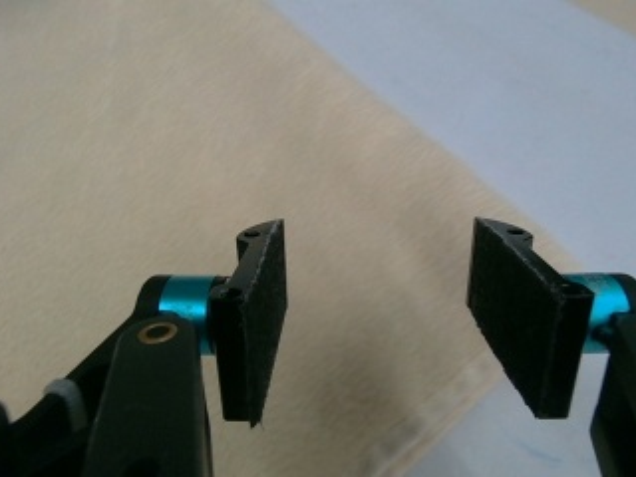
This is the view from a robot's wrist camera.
Point to the cloth.
(159, 150)
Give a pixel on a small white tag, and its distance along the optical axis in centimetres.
The camera can't see the small white tag from here.
